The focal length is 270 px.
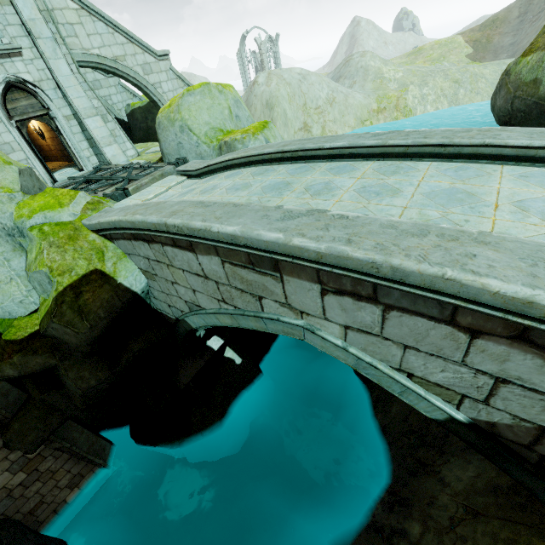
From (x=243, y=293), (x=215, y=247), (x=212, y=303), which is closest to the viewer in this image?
(x=215, y=247)

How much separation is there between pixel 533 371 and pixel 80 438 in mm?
11632

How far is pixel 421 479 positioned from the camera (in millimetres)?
6785

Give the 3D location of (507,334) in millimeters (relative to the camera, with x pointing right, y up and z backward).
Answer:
(1872, -493, -2174)

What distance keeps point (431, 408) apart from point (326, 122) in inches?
1667

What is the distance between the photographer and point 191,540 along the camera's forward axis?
9.34 meters

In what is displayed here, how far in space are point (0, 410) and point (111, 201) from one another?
598 cm

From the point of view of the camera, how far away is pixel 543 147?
3.56 m

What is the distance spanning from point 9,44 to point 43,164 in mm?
3658

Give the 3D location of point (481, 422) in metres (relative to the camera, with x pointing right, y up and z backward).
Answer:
(2.27, -1.63, -2.96)

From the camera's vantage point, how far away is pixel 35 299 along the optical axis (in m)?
6.10

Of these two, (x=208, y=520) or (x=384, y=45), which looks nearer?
(x=208, y=520)

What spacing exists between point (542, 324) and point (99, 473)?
12869 mm

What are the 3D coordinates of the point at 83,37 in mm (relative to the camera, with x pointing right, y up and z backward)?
(-7214, 8932, -10375)

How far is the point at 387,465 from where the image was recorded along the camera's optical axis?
8.17 meters

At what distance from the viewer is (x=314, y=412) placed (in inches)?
452

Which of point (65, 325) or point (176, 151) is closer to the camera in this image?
point (65, 325)

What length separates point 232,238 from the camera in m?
3.21

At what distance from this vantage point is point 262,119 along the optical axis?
38750mm

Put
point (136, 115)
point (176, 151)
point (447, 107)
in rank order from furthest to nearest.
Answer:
point (447, 107)
point (136, 115)
point (176, 151)

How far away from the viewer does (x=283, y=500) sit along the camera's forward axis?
31.0 ft

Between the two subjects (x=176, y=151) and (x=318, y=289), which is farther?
(x=176, y=151)

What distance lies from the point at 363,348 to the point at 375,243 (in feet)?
5.02
